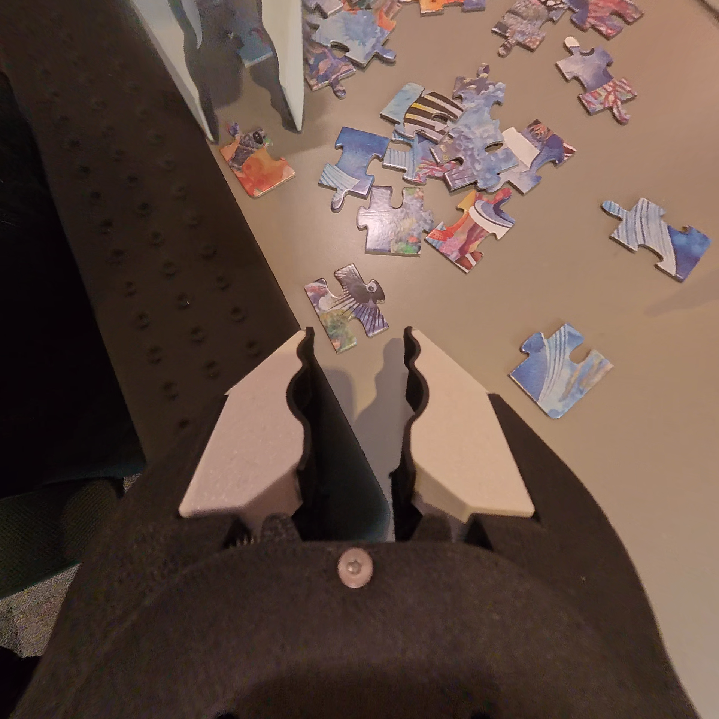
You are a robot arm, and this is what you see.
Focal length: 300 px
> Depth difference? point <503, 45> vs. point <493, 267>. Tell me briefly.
About 0.029 meters further away.
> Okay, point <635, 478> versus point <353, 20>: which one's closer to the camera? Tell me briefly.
Closer: point <635, 478>
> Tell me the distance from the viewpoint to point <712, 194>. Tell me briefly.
0.184 meters.
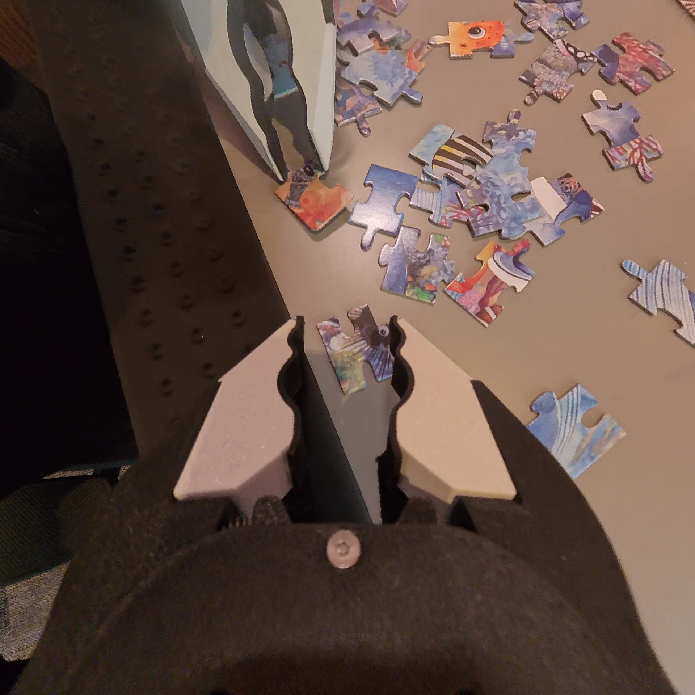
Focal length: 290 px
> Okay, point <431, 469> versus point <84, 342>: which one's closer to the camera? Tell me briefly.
Closer: point <431, 469>
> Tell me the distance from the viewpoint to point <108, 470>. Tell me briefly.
0.319 meters.
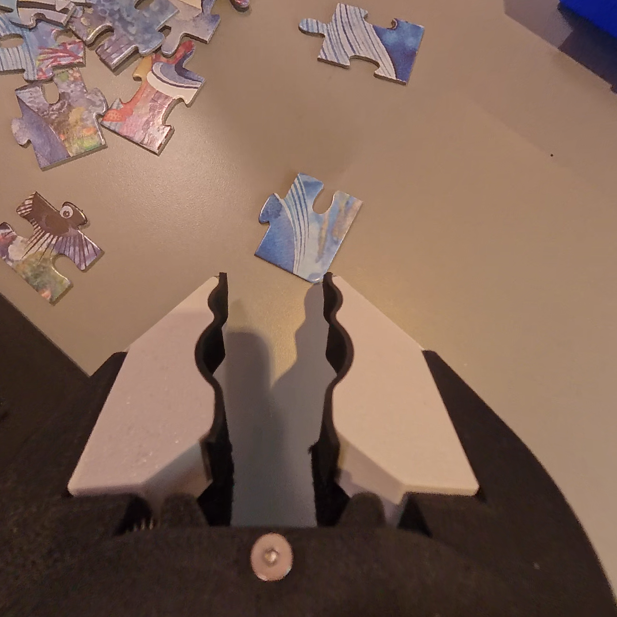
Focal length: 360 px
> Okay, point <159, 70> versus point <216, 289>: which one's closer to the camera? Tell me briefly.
Closer: point <216, 289>
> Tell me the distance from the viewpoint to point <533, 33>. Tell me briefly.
0.194 meters.
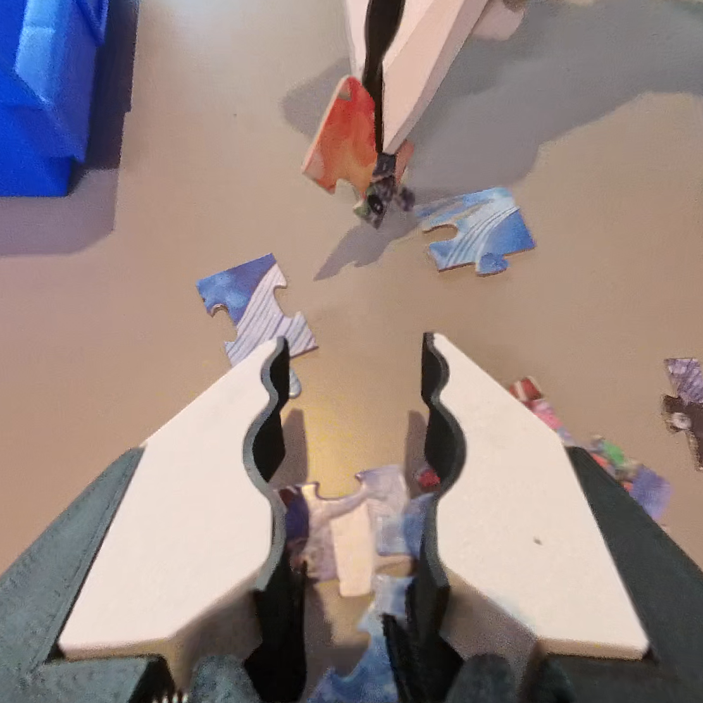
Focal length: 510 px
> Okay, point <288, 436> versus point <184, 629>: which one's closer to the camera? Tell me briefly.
Closer: point <184, 629>
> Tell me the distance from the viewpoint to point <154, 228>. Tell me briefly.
0.221 meters.
